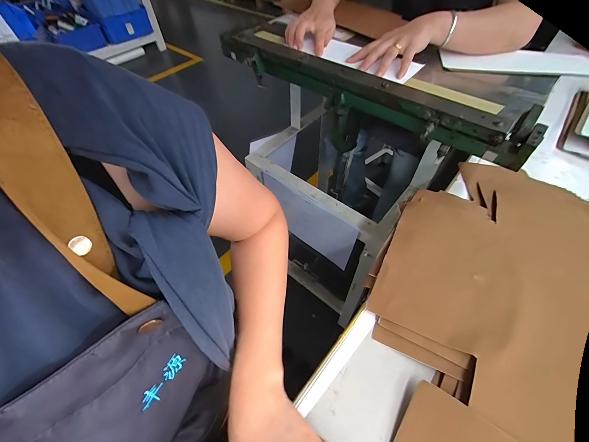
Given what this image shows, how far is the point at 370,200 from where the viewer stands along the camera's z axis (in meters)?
1.15

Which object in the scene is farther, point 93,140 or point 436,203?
point 436,203

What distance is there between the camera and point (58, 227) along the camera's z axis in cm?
13.9

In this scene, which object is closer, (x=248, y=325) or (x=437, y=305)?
(x=248, y=325)

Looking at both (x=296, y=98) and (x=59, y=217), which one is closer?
(x=59, y=217)

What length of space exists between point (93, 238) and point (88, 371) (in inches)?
3.06

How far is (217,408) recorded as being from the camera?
0.36 m

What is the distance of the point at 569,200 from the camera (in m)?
0.46

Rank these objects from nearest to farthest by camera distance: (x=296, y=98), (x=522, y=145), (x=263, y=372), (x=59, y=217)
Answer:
(x=59, y=217), (x=263, y=372), (x=522, y=145), (x=296, y=98)

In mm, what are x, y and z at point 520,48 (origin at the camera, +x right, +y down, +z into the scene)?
(470, -359, 558)

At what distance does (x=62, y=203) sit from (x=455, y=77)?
0.64 meters

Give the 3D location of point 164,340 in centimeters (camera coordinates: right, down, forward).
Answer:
(-9.5, 8.7, 19.6)

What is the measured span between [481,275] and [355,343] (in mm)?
190

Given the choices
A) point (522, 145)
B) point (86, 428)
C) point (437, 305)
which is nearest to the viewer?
point (86, 428)

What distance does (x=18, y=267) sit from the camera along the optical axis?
0.13 metres

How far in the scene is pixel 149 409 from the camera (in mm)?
197

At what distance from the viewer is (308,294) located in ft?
3.42

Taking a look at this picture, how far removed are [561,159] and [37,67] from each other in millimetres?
787

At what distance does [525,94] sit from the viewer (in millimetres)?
465

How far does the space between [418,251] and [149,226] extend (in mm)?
340

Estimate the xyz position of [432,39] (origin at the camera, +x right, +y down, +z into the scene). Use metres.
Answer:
(0.262, -0.346, 0.512)

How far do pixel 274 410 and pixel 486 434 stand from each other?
21.0cm

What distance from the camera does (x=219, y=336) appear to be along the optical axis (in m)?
0.23
